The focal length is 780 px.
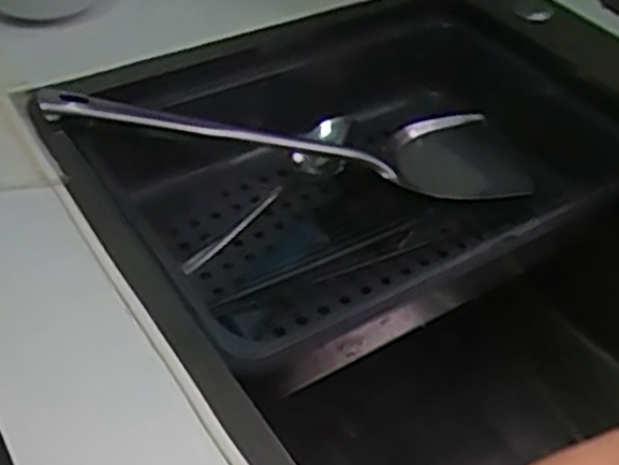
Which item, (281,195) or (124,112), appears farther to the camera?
(281,195)

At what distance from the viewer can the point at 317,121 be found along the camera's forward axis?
594 mm

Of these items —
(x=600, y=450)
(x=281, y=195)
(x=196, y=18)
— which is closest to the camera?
(x=600, y=450)

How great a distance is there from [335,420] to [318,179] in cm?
17.6

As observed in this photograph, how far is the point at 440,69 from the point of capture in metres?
0.63

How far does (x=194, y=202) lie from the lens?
1.819 feet

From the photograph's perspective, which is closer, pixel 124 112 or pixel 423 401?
pixel 124 112

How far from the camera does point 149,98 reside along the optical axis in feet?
1.72

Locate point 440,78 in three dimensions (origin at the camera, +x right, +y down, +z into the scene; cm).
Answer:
(10.8, -12.7, 63.7)

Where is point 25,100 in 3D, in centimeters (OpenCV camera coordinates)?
(-17.8, -8.3, 49.3)

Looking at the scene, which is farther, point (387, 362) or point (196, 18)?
point (196, 18)

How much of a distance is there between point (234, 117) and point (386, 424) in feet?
0.84

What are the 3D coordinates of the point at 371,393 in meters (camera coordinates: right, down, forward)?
(0.046, 0.118, 0.570)

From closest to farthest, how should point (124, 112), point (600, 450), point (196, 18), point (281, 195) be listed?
point (600, 450) → point (124, 112) → point (281, 195) → point (196, 18)

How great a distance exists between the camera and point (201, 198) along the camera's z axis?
1.828 feet

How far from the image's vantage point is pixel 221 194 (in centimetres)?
56.7

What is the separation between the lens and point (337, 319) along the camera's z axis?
40.8 centimetres

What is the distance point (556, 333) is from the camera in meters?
0.60

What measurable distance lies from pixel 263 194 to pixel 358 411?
0.17 m

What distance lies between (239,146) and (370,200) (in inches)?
4.03

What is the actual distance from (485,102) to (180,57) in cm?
26.6

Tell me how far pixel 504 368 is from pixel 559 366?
1.83 inches

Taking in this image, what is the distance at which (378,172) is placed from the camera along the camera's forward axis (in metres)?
0.57
